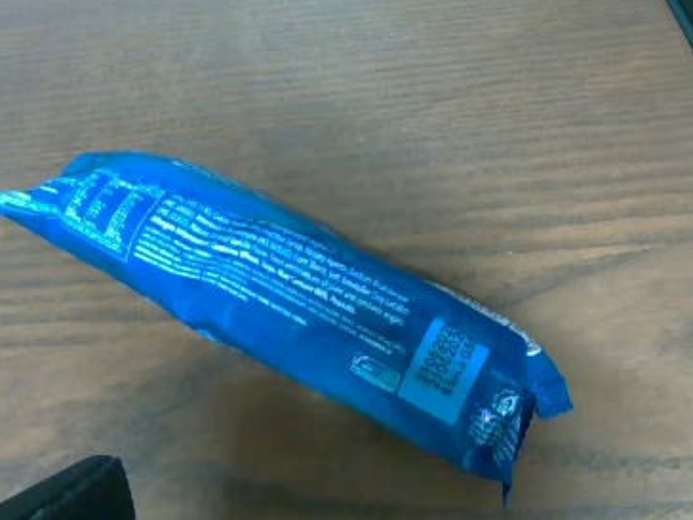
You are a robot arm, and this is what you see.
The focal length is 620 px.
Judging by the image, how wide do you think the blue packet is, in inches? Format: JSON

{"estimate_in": 1.7}

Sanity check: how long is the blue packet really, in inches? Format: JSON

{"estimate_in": 6.1}

